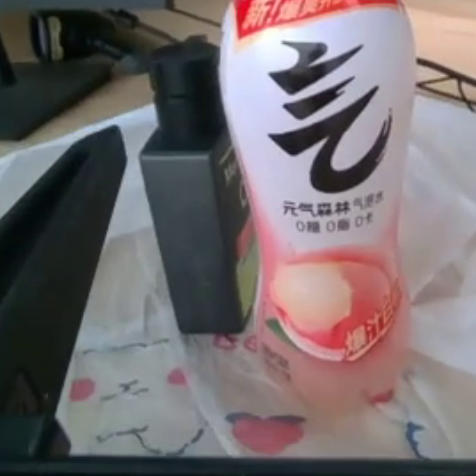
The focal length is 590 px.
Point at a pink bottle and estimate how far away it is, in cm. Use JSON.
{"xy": [318, 41], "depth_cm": 16.7}
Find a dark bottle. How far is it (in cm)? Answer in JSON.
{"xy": [189, 160], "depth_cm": 24.6}
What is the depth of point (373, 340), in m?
0.222
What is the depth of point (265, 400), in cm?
25.1
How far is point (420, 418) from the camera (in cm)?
23.7
